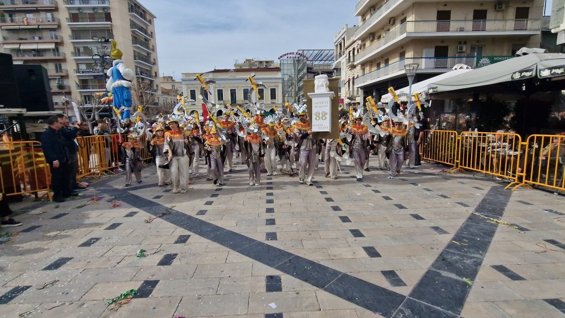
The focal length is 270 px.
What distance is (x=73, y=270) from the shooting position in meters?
3.41

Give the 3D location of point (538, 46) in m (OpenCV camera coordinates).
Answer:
(19.59, -8.65, 20.66)

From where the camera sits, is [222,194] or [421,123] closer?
[222,194]

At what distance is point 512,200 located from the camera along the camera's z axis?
18.7 ft

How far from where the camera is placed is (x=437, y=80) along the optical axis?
1019 centimetres

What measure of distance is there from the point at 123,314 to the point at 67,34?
166 feet

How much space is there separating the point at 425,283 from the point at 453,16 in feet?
81.9

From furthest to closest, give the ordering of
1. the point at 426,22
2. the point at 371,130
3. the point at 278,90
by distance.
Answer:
the point at 278,90 > the point at 426,22 > the point at 371,130

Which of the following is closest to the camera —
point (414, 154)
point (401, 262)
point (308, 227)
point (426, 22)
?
point (401, 262)

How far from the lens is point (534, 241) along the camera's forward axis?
12.8 feet

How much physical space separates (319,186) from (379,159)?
11.2 ft

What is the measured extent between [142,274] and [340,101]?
2895cm

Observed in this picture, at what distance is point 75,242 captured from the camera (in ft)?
13.9

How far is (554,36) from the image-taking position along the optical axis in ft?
67.5

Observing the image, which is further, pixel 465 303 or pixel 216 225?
pixel 216 225

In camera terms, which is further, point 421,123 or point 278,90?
point 278,90

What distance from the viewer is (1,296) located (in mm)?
2893

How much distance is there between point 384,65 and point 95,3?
133 ft

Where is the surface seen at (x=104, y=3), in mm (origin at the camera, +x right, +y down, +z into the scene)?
(-25286, -22042, 38281)

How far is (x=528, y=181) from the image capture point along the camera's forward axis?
6.52 meters

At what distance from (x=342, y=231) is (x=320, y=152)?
19.9ft

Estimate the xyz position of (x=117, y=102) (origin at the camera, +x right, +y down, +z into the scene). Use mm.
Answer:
(-5995, -2069, 9836)

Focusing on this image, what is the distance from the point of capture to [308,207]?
5645 mm
